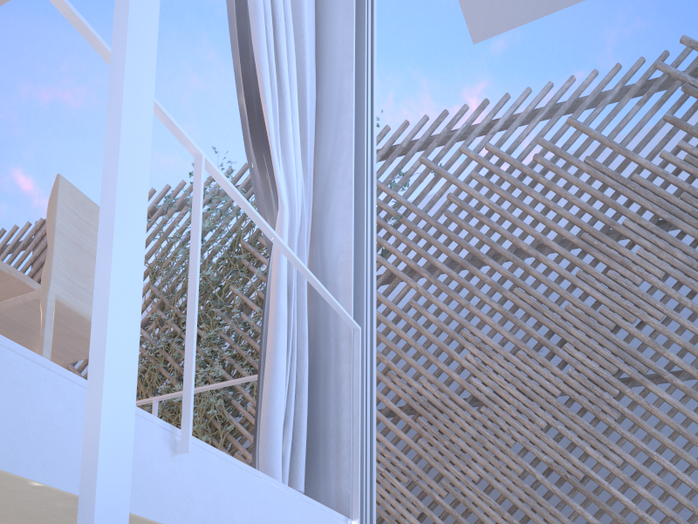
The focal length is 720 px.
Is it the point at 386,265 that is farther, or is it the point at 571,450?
the point at 386,265

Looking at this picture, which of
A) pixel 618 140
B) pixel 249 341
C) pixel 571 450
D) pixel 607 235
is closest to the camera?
pixel 571 450

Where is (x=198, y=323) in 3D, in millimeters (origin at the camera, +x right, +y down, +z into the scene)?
(-880, 332, 4424)

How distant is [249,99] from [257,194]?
0.31m

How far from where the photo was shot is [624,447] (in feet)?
14.3

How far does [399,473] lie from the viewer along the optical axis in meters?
3.54

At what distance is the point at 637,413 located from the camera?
4.44 m

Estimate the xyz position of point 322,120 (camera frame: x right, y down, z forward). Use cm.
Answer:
(-7, -35, 231)

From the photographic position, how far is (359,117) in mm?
2369

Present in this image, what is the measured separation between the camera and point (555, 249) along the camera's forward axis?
392cm

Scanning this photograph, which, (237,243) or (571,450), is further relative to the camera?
(237,243)

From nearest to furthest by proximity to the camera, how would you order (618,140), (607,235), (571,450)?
(571,450) < (607,235) < (618,140)

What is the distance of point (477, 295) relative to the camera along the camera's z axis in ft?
12.9

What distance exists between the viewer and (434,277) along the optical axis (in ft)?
13.3

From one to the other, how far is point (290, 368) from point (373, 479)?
1.17ft

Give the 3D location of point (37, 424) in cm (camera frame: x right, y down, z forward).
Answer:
(-39, 19, 90)

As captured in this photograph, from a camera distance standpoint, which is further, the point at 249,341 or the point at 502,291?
the point at 249,341

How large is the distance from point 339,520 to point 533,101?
332 cm

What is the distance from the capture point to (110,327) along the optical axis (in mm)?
266

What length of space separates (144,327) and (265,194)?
2733 millimetres

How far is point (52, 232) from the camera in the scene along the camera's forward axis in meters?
1.27

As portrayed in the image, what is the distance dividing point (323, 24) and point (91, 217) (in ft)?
4.27

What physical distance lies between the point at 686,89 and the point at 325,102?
249 cm
